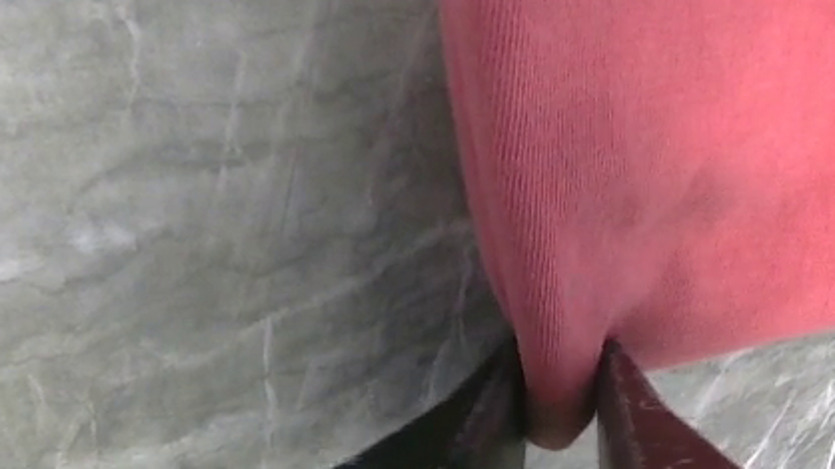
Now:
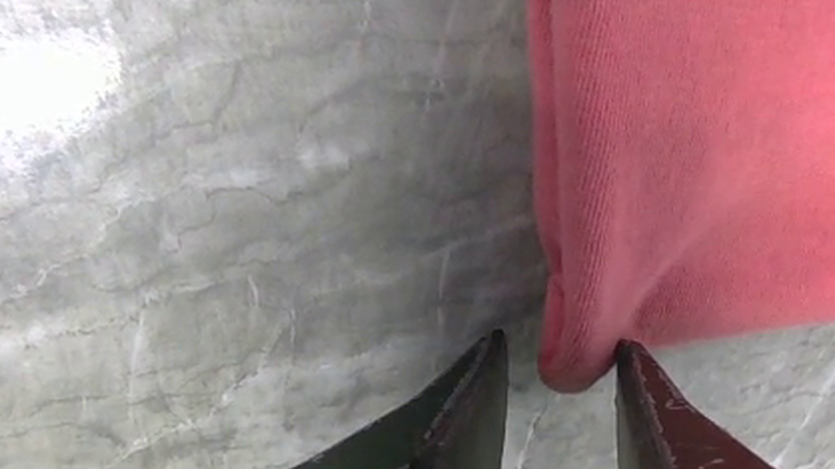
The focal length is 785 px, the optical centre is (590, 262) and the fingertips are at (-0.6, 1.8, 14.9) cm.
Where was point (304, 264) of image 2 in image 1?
[97, 354]
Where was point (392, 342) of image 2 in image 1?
[216, 422]
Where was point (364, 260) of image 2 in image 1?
[170, 342]
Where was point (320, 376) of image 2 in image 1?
[134, 466]
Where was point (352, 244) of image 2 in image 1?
[153, 327]
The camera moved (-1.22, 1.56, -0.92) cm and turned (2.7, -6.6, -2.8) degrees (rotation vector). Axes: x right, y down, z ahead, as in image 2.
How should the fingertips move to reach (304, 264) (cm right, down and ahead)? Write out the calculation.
Match in image 1: (97, 354)
Lens distortion: small
With the camera's turn undone = (97, 354) rotated by (-2.7, 6.6, 2.8) degrees = (208, 364)
Shift in y = 364 - 264 = 100 px
Pixels from centre = 364 - 262 = 102 px
Depth = (focal length · move down - pixels from centre · move ahead) / shift = (785 · 1.56 - 102 · (-0.92)) / 100 = (1224.6 - (-93.84)) / 100 = 1318.44 / 100 = 13.2 cm
Right of the camera = (x - centre x) · depth / focal length = (304 - 590) · 13.2 / 785 = -4.8 cm
Down from the camera = (y - centre y) · depth / focal length = (264 - 262) · 13.2 / 785 = 0.0 cm
Offset = (right, down, depth) - fingertips = (-4.8, 0.0, 13.2) - (-0.6, 1.8, 14.9) = (-4.2, -1.8, -1.7) cm
Would the fingertips close on that exact spot? no
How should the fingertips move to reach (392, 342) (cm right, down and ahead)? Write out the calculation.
Match in image 1: (216, 422)
Lens distortion: small
With the camera's turn undone = (216, 422) rotated by (-2.7, 6.6, 2.8) degrees = (311, 437)
Shift in y = 437 - 342 = 95 px
Pixels from centre = 437 - 262 = 175 px
Depth = (focal length · move down - pixels from centre · move ahead) / shift = (785 · 1.56 - 175 · (-0.92)) / 95 = (1224.6 - (-161)) / 95 = 1385.6 / 95 = 14.6 cm
Right of the camera = (x - centre x) · depth / focal length = (392 - 590) · 14.6 / 785 = -3.7 cm
Down from the camera = (y - centre y) · depth / focal length = (342 - 262) · 14.6 / 785 = 1.5 cm
Offset = (right, down, depth) - fingertips = (-3.7, 1.5, 14.6) - (-0.6, 1.8, 14.9) = (-3.1, -0.3, -0.3) cm
Would the fingertips close on that exact spot? maybe
